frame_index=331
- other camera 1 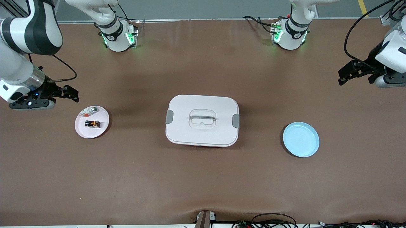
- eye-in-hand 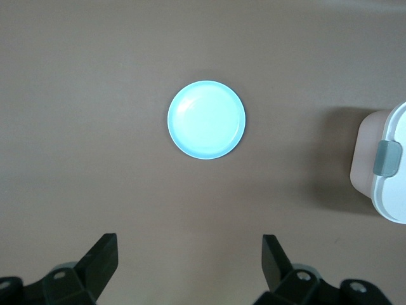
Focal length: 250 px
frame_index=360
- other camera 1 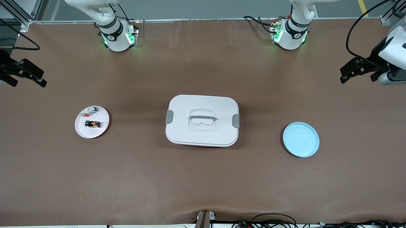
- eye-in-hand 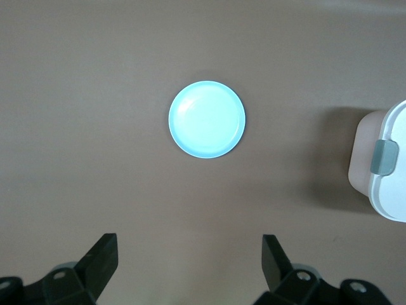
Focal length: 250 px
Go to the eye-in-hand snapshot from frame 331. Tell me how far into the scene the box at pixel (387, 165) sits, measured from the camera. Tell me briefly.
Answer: Close to 44 cm.
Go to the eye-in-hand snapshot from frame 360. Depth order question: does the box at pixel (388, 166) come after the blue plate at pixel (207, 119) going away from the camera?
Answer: no
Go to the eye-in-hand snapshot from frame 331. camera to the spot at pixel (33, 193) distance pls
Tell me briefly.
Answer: The spot at pixel (33, 193) sits about 65 cm away.
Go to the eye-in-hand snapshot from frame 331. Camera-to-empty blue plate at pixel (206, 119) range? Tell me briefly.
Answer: About 60 cm.
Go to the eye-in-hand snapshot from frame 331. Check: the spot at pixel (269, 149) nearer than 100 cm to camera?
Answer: yes
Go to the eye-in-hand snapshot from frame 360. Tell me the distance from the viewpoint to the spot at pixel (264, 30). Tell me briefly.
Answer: The depth is 58 cm.
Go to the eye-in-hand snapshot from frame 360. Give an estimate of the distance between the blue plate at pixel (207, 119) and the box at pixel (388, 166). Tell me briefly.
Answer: The distance is about 38 cm.
